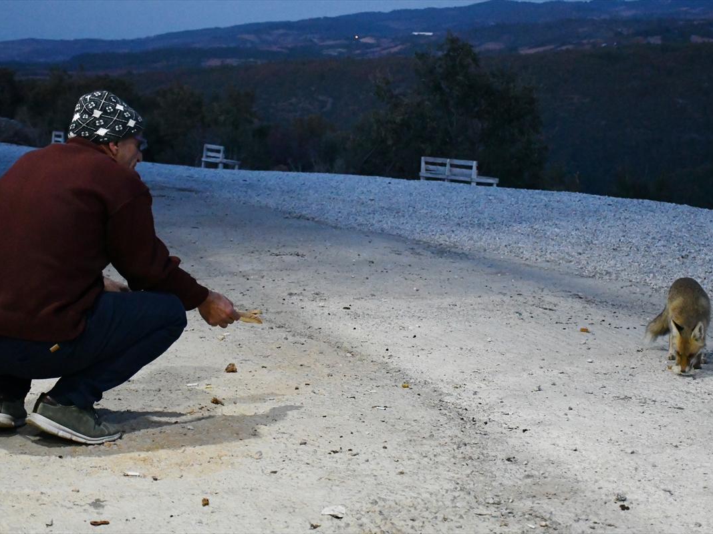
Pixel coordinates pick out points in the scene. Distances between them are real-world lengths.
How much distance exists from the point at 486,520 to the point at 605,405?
177 cm

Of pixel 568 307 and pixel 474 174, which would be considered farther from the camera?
pixel 474 174

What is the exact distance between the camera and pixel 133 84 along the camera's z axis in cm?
4395

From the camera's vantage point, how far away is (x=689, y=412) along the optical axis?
190 inches

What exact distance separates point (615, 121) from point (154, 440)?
61264 mm

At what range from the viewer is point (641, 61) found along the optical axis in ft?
218

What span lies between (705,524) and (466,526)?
3.33 ft

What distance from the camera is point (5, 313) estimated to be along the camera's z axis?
3.35m

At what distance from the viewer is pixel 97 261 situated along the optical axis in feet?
11.5

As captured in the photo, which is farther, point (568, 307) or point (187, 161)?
point (187, 161)

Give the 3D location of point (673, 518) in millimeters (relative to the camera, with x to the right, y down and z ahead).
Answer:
(1304, 1036, 3509)

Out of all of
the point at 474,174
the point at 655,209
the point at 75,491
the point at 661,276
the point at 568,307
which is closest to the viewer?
the point at 75,491

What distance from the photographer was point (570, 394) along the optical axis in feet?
16.4

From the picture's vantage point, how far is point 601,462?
404cm

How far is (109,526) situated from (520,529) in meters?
1.56

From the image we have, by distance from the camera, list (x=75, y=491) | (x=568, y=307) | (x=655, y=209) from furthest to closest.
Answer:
(x=655, y=209)
(x=568, y=307)
(x=75, y=491)

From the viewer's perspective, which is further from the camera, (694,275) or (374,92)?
(374,92)

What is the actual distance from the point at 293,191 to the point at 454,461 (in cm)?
1108

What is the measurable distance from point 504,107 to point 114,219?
30.6m

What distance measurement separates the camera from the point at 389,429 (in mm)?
4276

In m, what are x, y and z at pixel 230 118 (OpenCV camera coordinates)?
(-5.92, -6.97, 39.71)

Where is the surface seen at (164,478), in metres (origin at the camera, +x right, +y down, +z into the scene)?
(-0.80, 0.89, 3.54)

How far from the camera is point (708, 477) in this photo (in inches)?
156
